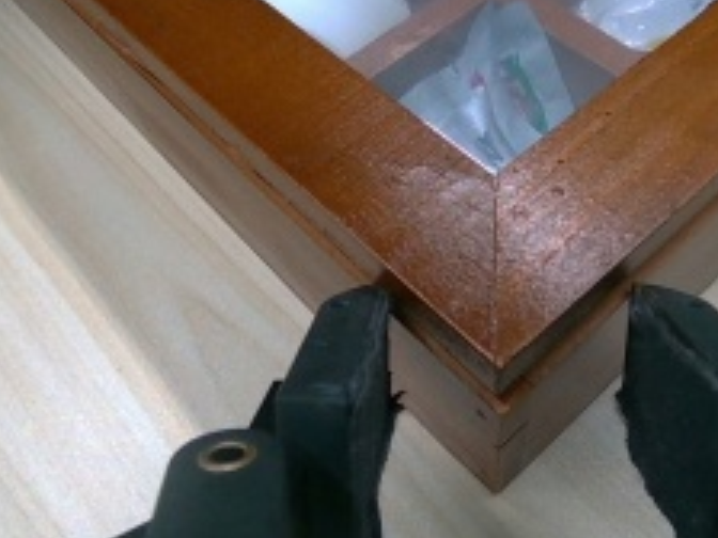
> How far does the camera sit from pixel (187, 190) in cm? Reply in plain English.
That's 19.1 cm.
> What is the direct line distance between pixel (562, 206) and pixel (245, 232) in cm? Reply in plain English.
I get 10.0 cm.
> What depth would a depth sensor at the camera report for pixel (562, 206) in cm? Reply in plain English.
About 8.1 cm.
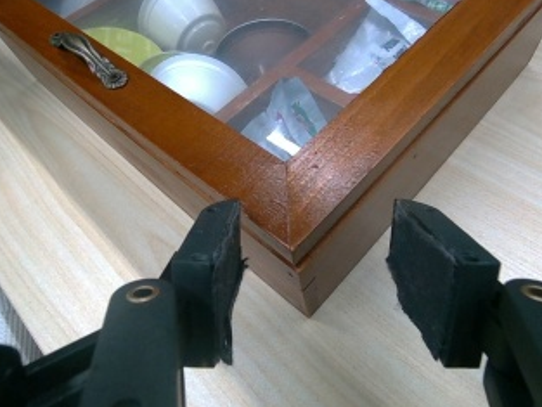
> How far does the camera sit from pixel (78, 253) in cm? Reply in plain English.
That's 18.6 cm.
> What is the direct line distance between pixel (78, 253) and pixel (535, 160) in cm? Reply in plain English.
I get 22.6 cm.
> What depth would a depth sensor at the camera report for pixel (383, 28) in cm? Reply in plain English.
About 16.4 cm.
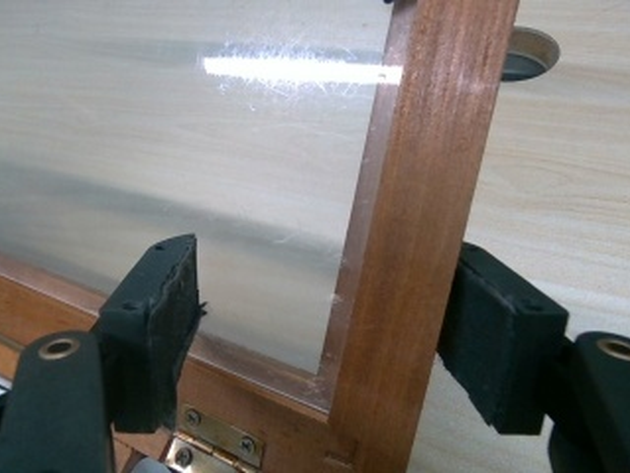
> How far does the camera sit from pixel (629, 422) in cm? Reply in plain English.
That's 5.2 cm.
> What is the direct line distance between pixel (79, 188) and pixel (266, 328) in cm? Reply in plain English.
I get 14.8 cm.
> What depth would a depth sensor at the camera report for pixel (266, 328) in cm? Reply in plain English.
About 17.4 cm.
